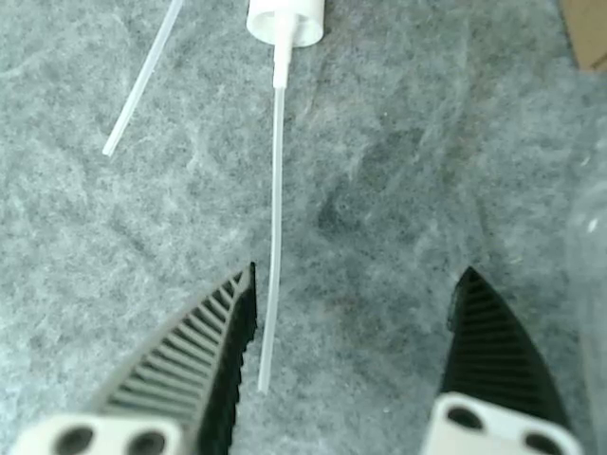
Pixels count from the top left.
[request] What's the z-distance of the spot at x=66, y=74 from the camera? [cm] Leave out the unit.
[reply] 14.4
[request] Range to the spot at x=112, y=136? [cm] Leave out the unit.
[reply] 14.1
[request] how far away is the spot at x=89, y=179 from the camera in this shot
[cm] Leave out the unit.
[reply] 14.2
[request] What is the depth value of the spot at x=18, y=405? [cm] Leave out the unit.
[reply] 14.7
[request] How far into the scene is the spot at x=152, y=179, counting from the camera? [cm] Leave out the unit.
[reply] 13.9
